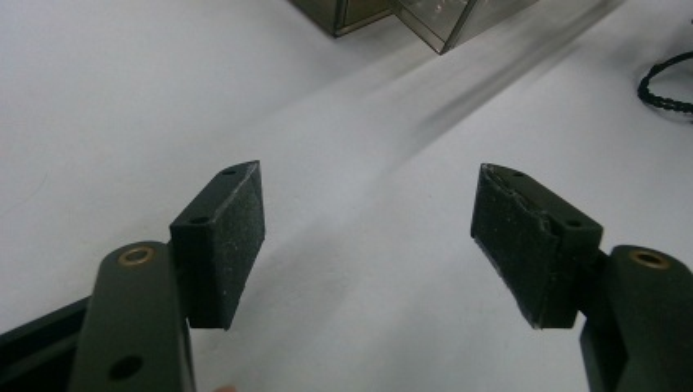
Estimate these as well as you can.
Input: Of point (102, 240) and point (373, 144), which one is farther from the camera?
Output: Point (373, 144).
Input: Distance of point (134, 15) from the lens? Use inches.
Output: 7.1 inches.
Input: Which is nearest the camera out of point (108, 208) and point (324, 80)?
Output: Point (108, 208).
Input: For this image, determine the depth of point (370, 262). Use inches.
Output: 5.3 inches.
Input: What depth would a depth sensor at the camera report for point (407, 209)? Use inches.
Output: 5.9 inches.
